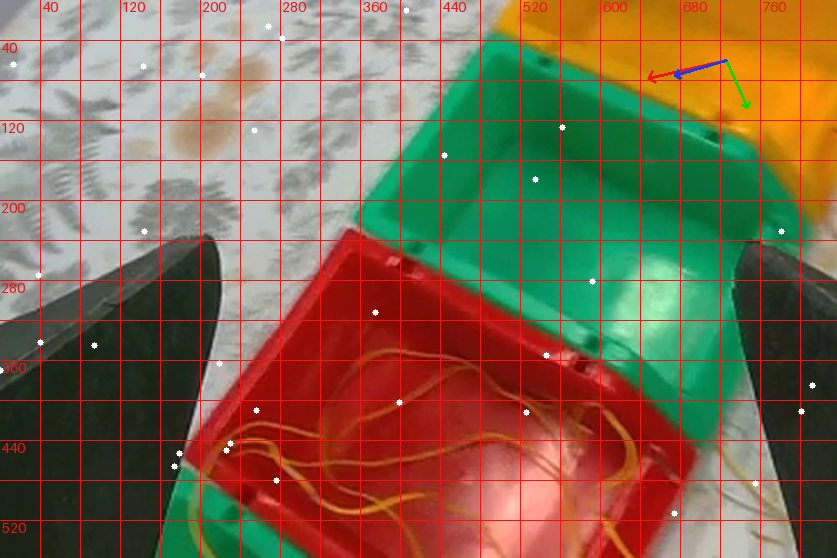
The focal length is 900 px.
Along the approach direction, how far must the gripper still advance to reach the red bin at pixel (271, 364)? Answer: around 9.1 cm
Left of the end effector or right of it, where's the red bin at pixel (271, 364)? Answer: left
